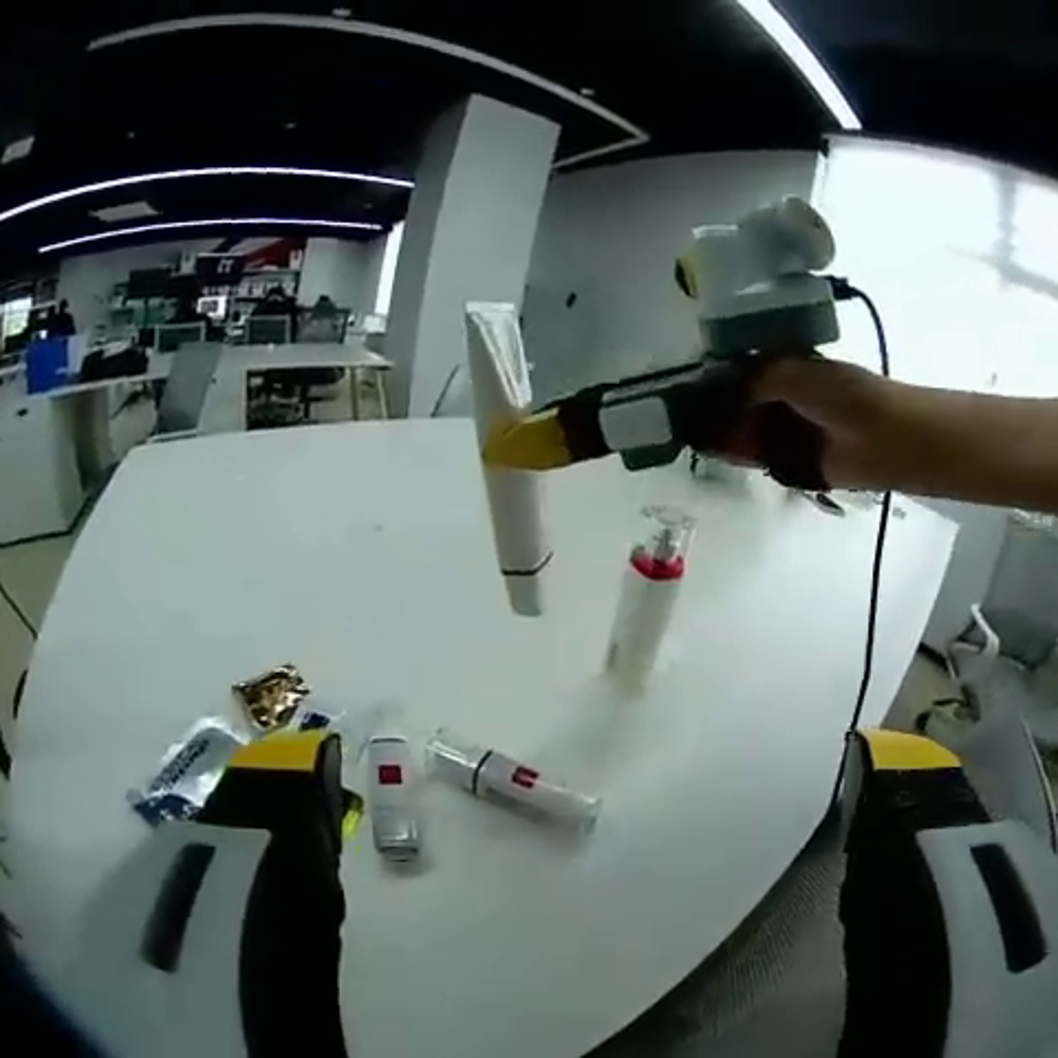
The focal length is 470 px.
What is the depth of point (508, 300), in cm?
286.8
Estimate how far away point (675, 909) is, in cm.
21.8
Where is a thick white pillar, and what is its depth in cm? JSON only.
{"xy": [488, 153], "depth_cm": 219.1}
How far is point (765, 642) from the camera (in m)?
0.52
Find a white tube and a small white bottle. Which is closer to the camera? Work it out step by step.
White tube: at (492, 325), depth ~ 22.3 cm
Small white bottle: at (655, 567), depth ~ 36.6 cm
Comparison: 22.3 < 36.6
Closer: white tube
